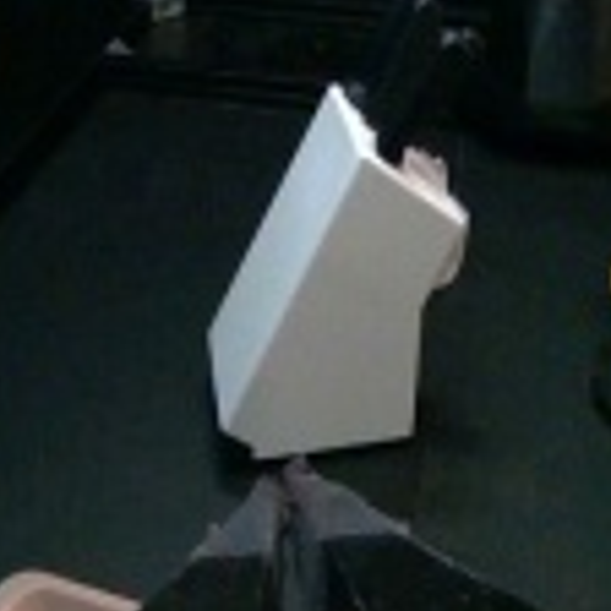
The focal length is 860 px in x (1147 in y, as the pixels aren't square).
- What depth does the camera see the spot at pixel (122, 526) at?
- 483 mm.
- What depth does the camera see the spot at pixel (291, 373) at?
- 484 mm.
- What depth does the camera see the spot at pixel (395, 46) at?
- 448 mm.
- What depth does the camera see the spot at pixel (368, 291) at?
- 472 mm.
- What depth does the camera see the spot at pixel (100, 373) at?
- 573 mm.
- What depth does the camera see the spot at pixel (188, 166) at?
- 768 mm.
